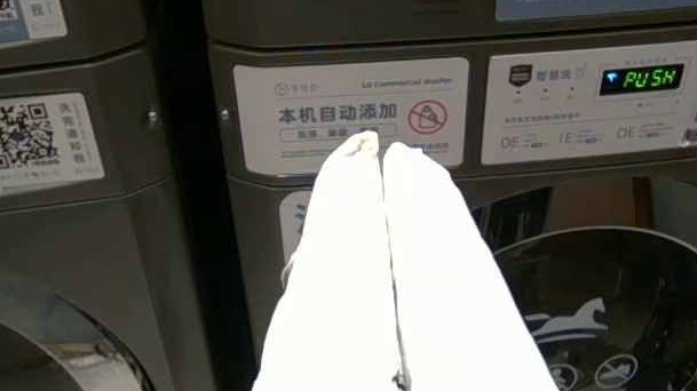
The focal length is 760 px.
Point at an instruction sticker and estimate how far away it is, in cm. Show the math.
Pixel: (308, 105)
Edges: (240, 121), (465, 112)
Size in pixels = sqrt((465 - 240)**2 + (121 - 112)**2) = 225 px
True size ~ 19.1 cm
Depth = focal length * true size / size in pixels = 760 * 19.1 / 225 = 64.5 cm
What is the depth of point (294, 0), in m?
0.57
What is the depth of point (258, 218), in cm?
71.5
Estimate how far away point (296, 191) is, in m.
0.68
